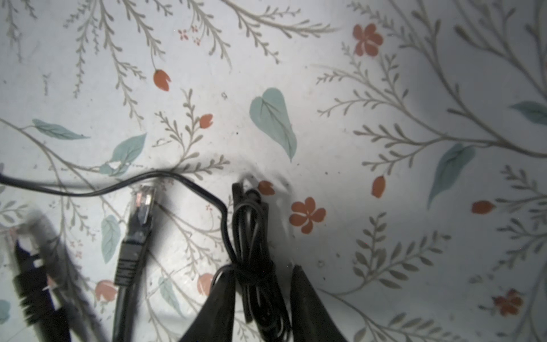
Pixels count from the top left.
In the wrist camera image, the vertical offset of the plug at [138, 225] from the gripper's pointing line is 0.02 meters up.
Seen from the wrist camera, the plug at [138, 225] is offset from the fingertips by 0.06 meters to the left.
